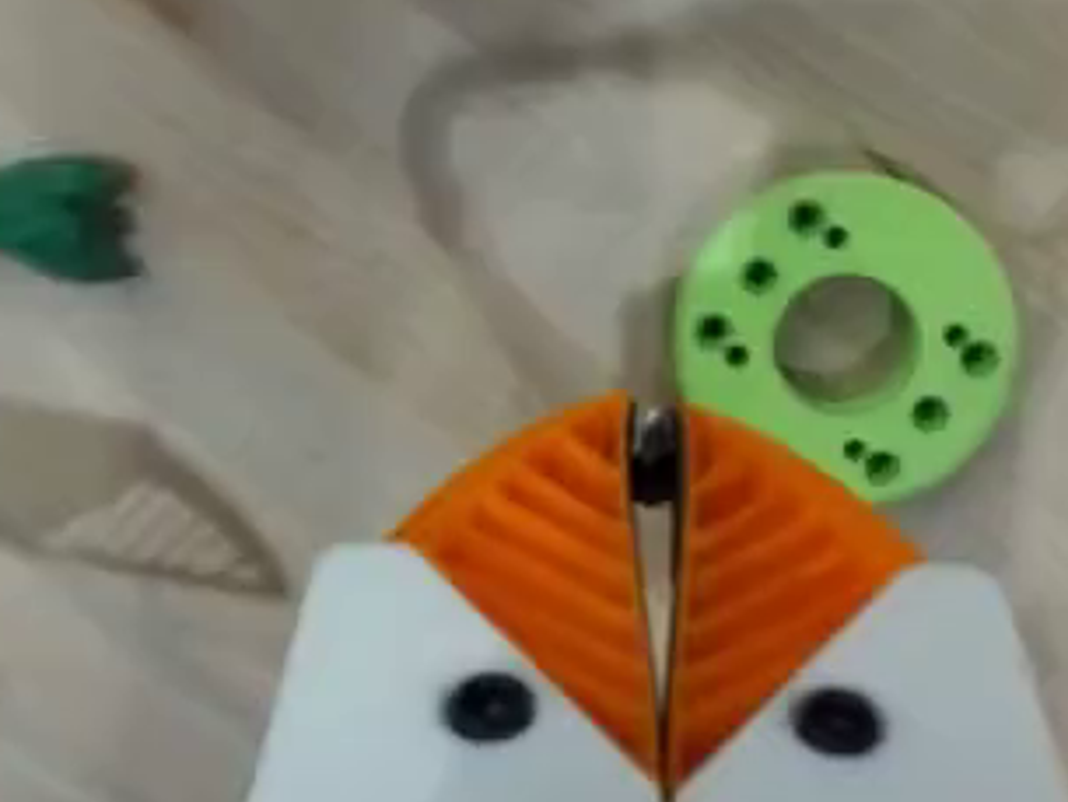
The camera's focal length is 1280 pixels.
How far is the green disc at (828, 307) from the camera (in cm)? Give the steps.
Real span ≈ 8.9 cm
Edges: (708, 242), (1007, 404)
Apparent span = √((1007 - 708)² + (404 - 242)²) = 340 px
Distance = focal length · real span / apparent span = 1280 · 8.9 / 340 = 33.5 cm
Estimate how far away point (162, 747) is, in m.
0.393
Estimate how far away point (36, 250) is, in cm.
33.4
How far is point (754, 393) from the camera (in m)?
0.339
